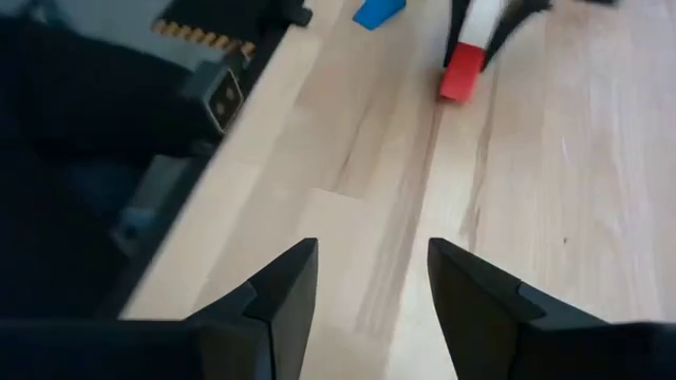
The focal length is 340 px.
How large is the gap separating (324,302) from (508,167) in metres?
0.200

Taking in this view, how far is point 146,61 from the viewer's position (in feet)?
2.060

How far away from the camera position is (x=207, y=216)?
0.277 metres

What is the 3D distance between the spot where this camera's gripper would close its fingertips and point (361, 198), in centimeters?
17.9

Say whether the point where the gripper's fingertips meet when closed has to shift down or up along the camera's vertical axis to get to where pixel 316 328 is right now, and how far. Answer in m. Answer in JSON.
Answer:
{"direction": "down", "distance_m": 0.078}

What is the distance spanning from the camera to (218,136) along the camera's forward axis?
30.0 cm

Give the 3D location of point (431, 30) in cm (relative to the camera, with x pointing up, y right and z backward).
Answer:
(18.4, 10.3, -38.7)

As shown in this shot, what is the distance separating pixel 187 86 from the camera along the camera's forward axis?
0.890 feet

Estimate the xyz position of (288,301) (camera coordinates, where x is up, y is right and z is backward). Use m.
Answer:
(-0.022, -0.011, -0.070)

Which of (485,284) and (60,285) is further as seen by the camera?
(60,285)

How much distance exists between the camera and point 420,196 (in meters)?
0.290

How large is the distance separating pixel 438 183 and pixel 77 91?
0.640 metres

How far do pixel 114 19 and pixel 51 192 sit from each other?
0.399 m

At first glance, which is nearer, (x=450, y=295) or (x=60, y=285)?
(x=450, y=295)

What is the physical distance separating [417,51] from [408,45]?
0.012 metres

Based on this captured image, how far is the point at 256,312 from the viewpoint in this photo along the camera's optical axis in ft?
0.200

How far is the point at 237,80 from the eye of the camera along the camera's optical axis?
0.305m

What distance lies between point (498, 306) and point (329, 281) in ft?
0.655

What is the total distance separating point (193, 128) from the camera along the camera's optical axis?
288 mm

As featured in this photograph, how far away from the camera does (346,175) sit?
0.298 meters

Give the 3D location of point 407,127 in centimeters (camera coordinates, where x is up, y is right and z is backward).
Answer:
(6.1, 6.3, -32.4)

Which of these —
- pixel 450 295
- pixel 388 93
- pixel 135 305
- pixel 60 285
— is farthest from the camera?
pixel 60 285

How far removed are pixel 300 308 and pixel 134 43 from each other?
79.5 cm

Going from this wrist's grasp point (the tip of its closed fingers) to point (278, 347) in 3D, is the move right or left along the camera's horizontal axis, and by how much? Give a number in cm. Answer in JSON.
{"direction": "left", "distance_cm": 2.2}

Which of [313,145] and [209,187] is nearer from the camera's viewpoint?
[209,187]

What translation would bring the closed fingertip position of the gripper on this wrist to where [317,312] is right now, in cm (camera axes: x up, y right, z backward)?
(-6.8, -2.7, -13.6)

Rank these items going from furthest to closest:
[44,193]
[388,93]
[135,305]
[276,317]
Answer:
[44,193]
[388,93]
[135,305]
[276,317]
